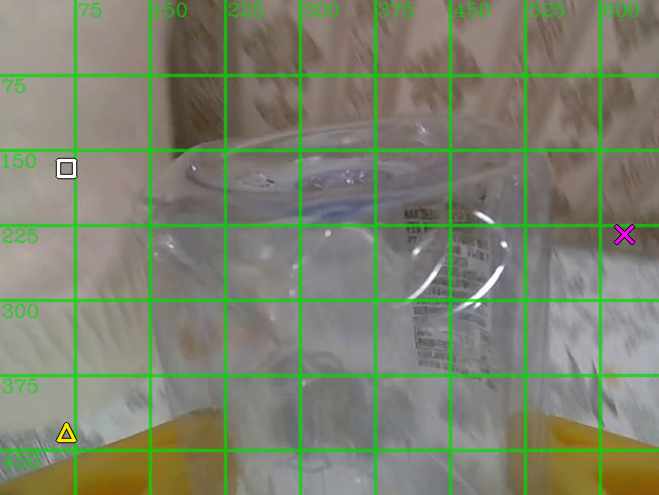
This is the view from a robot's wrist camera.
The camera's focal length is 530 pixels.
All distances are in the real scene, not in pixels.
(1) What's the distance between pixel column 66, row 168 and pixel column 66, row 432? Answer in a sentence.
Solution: The distance is about 25.1 centimeters.
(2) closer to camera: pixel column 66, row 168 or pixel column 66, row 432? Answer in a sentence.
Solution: I'd say pixel column 66, row 168.
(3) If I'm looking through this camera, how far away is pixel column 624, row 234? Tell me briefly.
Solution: Depth: 57.1 centimeters.
